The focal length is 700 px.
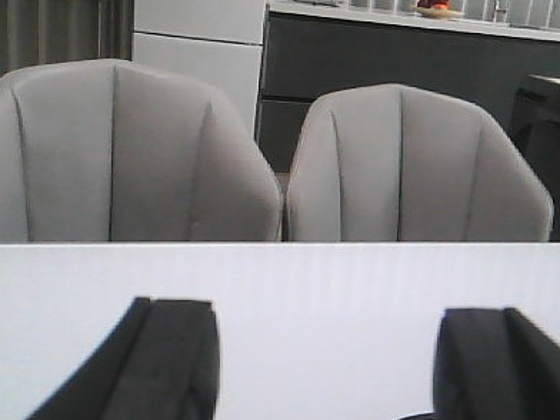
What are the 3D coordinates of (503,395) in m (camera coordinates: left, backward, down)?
(-0.031, -0.095, 0.025)

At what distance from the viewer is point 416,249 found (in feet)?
3.095

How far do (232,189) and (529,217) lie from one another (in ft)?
1.706

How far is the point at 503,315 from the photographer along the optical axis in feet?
0.361

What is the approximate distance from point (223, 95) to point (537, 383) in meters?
1.127

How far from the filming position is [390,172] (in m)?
1.263

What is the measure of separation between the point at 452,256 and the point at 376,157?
1.167ft

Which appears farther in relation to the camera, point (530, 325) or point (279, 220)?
point (279, 220)

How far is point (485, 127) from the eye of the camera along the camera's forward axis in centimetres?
126.3

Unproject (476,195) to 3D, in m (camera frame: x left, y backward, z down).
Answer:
(-0.357, -1.250, -0.027)

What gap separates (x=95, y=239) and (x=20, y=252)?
32.2cm

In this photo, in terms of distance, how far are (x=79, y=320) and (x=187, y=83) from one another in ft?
1.900

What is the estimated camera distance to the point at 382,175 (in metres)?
1.253

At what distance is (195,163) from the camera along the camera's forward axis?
113.9 centimetres

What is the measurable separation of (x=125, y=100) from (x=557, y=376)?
43.79 inches

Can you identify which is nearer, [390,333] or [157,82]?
[390,333]

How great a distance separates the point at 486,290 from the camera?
839 mm

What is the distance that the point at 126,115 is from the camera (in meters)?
1.145

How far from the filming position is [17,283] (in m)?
0.749

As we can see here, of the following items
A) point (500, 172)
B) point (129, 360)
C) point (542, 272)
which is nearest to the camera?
point (129, 360)

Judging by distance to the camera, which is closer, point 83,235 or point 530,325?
point 530,325

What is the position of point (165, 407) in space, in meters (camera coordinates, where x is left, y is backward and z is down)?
(0.014, -0.091, 0.025)

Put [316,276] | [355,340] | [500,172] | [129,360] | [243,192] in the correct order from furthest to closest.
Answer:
1. [500,172]
2. [243,192]
3. [316,276]
4. [355,340]
5. [129,360]
